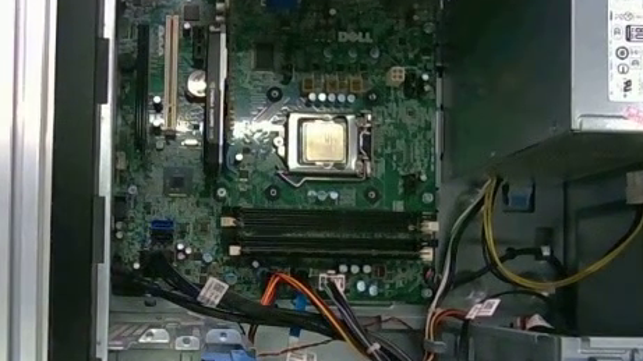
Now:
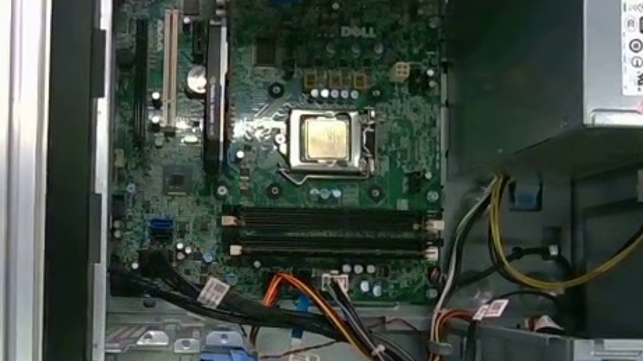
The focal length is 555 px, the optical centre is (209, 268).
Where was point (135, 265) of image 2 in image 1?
[137, 265]
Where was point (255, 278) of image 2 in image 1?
[254, 277]
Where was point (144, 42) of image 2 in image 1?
[145, 47]
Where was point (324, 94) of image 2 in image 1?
[321, 97]
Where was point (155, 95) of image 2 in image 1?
[156, 99]
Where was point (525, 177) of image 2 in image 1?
[518, 179]
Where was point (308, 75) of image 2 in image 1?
[306, 80]
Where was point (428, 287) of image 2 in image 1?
[423, 287]
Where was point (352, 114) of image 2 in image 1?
[349, 118]
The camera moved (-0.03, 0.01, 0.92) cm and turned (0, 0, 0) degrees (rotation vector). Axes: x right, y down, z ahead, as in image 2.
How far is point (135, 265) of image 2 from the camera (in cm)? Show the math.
In image 1: (137, 265)
Lens distortion: small
With the camera's turn undone = (137, 265) rotated by (0, 0, 0) degrees = (137, 265)
Shift in x = 137 - 135 = 2 px, too small to triangulate
Estimated depth ~ 39.9 cm
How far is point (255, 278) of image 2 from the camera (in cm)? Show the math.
In image 1: (254, 277)
Lens distortion: small
With the camera's turn undone = (254, 277) rotated by (0, 0, 0) degrees = (254, 277)
Shift in x = 254 - 255 = -1 px, too small to triangulate
Estimated depth ~ 40.0 cm
